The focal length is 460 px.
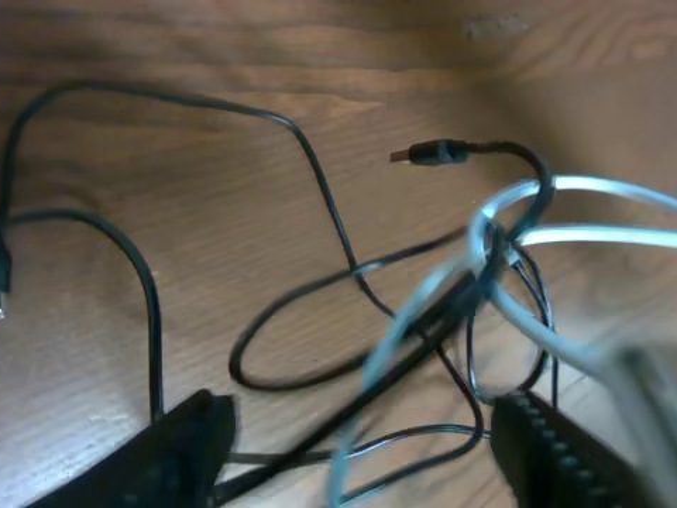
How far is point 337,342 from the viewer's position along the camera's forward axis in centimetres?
25.5

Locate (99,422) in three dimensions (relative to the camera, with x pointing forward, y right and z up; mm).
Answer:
(192, -97, -69)

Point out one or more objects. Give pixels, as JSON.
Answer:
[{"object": "black cable", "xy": [320, 184]}, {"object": "blurred white cable", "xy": [648, 237]}]

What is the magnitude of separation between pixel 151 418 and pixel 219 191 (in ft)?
0.351

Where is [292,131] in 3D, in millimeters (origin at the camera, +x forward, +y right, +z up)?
(251, -24, 66)

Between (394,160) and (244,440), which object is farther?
(394,160)

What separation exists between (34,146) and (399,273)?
0.193m

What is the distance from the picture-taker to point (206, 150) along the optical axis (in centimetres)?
22.5

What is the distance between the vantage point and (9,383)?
0.177m

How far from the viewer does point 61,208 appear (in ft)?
0.628

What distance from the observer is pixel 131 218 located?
0.672 ft

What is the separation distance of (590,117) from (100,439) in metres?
0.458

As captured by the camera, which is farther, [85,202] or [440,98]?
[440,98]

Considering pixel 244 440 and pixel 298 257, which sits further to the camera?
pixel 298 257

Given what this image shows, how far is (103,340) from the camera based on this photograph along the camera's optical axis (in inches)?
7.68

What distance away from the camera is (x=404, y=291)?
284mm

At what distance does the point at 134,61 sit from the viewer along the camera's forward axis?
0.691 feet

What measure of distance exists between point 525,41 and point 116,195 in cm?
34.5
